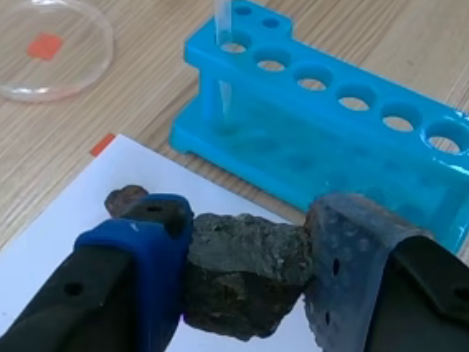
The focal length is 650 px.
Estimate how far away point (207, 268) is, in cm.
13.5
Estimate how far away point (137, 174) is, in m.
0.359
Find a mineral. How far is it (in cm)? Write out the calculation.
Location: (235, 268)
Endpoints: (236, 337), (257, 216)
Span in the image = √((257 − 236)² + (337 − 216)²) = 123 px
Real span ≈ 2.7 cm
Distance = focal length × real span / span in the image = 650 × 2.7 / 123 = 14.3 cm
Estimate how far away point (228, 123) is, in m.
0.358
